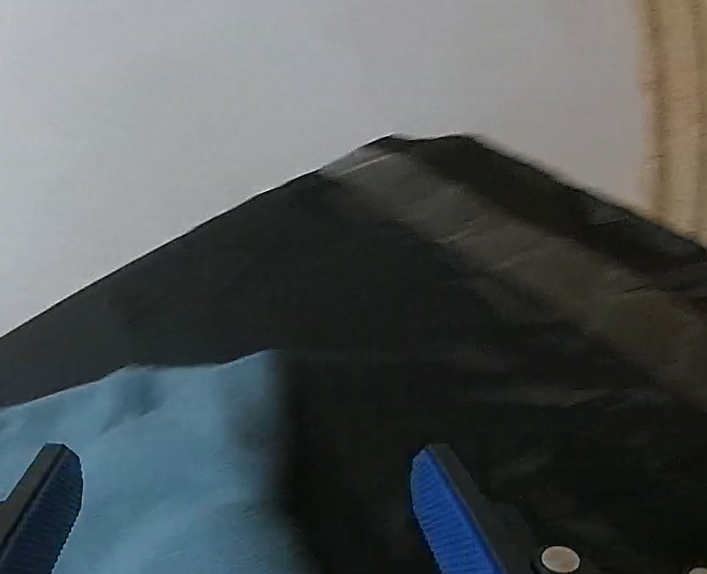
### how much behind the surface at [136, 355] is the surface at [338, 56]
Options: 4.0in | 18.6in | 39.9in | 8.7in
18.6in

### how much behind the surface at [169, 391] is the surface at [58, 308]
Options: 10.0in | 4.8in
4.8in

### how much behind the surface at [622, 394] is the surface at [499, 212]
Options: 8.7in | 4.8in | 16.0in | 29.3in
4.8in

### Please tell me the depth of the surface at [584, 102] as seen from the camera.
Options: 20.5in | 95.3in | 34.2in | 57.1in
34.2in

